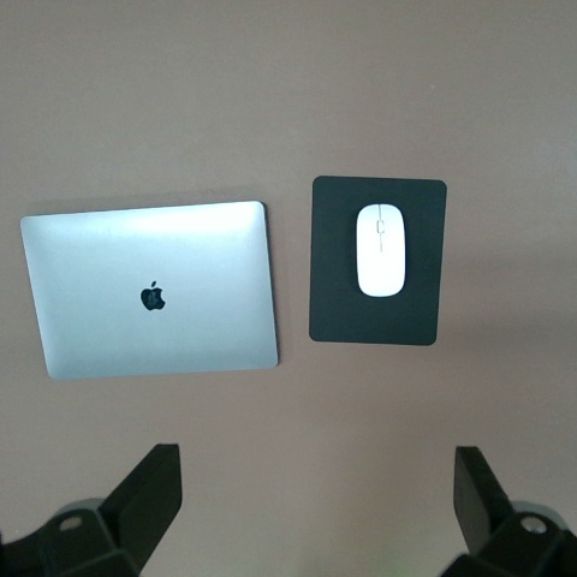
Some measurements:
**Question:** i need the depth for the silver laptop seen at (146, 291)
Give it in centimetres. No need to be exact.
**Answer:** 59 cm

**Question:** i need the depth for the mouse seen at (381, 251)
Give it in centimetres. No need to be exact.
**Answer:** 56 cm

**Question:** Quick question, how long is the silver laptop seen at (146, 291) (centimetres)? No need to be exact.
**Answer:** 30 cm

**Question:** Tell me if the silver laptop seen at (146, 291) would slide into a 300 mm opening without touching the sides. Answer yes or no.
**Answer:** yes

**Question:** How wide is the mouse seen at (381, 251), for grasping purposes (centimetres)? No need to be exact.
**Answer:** 6 cm

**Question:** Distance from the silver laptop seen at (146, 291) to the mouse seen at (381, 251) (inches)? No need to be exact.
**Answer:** 12 in

